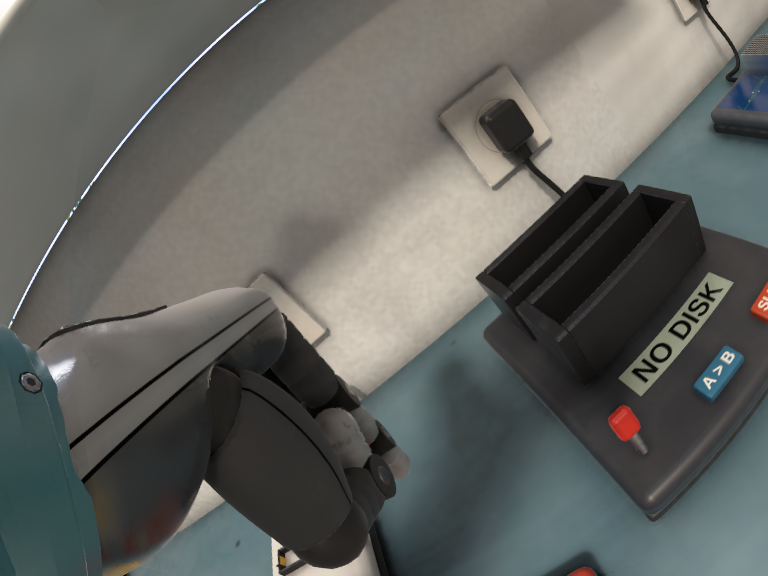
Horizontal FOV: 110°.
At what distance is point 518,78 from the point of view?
1.069ft

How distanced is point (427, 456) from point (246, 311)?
241mm

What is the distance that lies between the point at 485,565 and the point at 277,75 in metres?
0.39

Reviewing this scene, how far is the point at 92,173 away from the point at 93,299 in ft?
0.43

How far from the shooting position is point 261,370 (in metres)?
0.11

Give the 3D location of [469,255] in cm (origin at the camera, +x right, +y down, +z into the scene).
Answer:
(8.3, -3.2, 38.3)

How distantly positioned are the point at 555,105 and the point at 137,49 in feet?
1.18

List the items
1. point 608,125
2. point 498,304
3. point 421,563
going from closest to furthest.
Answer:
point 421,563 < point 498,304 < point 608,125

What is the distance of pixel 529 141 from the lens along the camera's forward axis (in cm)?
34.1

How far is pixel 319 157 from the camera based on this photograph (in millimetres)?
326

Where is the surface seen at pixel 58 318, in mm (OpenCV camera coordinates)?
(-348, 33, 327)

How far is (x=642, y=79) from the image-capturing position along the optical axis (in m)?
0.34

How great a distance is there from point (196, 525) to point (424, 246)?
1.585ft

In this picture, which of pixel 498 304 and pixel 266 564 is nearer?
pixel 498 304

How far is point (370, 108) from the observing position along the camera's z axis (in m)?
0.32

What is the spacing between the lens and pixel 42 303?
0.32 meters

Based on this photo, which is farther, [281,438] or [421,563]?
[421,563]

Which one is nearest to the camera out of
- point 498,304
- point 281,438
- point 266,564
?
point 281,438

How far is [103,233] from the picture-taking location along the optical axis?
1.017 ft

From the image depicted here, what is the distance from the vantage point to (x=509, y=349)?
27.3 centimetres

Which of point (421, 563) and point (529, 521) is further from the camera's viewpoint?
point (421, 563)

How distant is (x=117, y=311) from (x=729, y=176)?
0.59 m

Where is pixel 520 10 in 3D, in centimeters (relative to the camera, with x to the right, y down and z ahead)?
(13.0, -26.3, 30.0)
